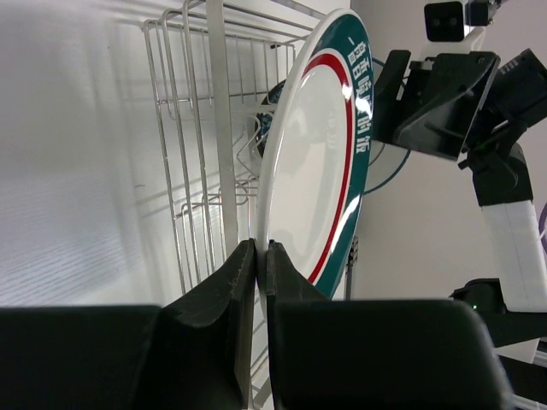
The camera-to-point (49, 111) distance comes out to 0.234m.
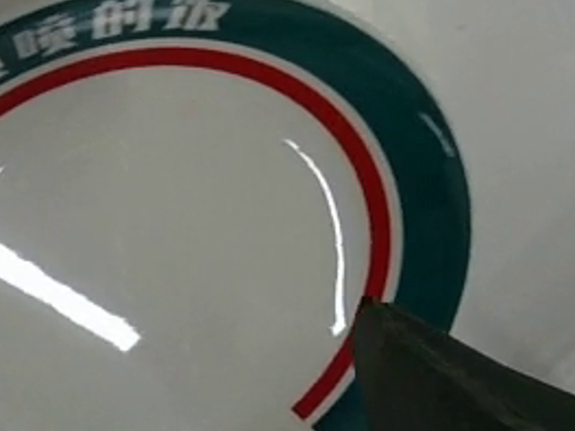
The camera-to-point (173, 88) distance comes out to 0.215m.
